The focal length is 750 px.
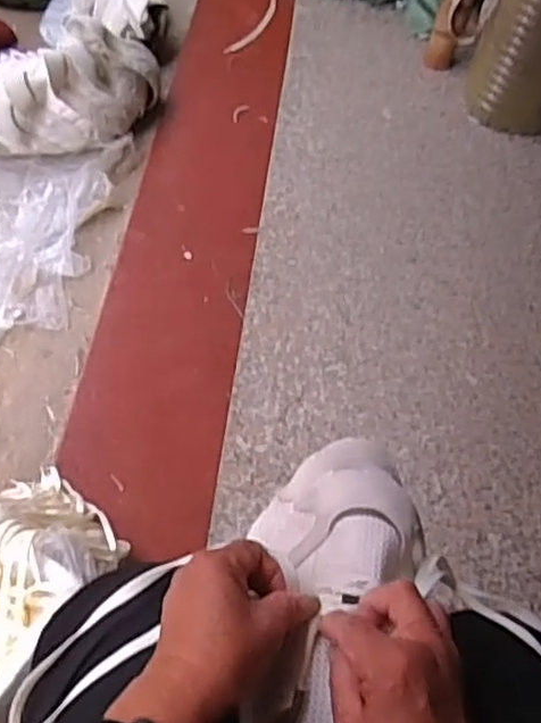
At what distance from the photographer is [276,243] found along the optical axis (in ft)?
4.09

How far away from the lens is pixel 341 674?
0.42 meters

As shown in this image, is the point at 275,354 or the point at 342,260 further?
the point at 342,260

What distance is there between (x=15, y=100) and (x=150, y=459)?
654 millimetres

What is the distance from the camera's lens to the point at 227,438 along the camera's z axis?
1031 mm

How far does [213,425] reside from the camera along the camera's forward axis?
3.408 feet

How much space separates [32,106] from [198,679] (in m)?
1.10

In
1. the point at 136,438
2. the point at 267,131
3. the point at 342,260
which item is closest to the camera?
the point at 136,438

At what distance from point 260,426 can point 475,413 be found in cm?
31.3

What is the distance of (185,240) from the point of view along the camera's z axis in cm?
122.7

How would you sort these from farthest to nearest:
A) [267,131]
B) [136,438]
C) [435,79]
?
1. [435,79]
2. [267,131]
3. [136,438]

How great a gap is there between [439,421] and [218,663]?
0.76 metres

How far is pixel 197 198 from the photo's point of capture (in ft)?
4.25

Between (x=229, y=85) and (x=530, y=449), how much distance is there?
2.893 ft

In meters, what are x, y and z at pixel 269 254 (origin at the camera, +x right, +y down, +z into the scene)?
(-0.002, -0.174, 1.234)

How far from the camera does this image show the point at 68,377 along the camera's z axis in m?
1.06

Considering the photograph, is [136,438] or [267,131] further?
[267,131]

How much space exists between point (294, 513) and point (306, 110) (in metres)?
1.11

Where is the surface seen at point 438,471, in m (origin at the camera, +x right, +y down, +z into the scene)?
(0.229, 0.151, 1.041)

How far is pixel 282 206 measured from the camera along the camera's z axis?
130.0cm

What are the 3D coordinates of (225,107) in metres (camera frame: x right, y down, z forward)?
(-0.085, -0.476, 1.428)

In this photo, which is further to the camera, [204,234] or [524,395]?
[204,234]

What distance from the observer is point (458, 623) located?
52.9cm
